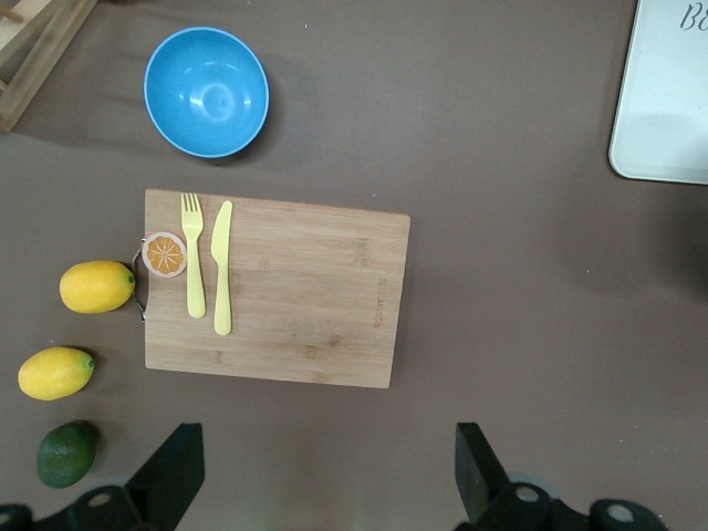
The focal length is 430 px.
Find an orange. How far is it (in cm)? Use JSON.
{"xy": [163, 248], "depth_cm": 53.4}
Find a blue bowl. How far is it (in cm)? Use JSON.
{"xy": [207, 96], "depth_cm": 50.2}
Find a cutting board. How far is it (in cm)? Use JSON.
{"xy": [315, 271], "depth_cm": 54.9}
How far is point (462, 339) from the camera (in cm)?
58.9
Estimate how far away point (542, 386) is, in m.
0.608
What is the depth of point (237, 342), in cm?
56.7
